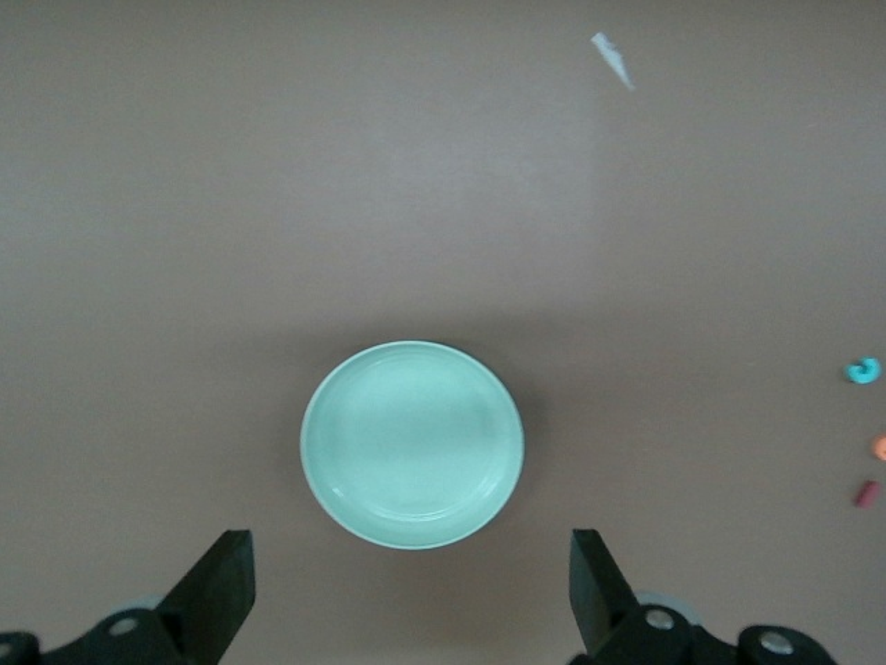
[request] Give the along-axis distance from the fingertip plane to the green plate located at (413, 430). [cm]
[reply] 32.9 cm
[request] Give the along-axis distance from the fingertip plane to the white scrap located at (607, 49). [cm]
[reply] 30.6 cm
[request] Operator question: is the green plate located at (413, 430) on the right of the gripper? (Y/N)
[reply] N
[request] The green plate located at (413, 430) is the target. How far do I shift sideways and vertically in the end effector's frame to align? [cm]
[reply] 2.2 cm left, 5.1 cm down
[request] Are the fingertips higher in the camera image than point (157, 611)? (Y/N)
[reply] Y
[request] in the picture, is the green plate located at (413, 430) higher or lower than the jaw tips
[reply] higher
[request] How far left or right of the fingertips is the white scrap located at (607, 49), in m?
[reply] 0.143 m right
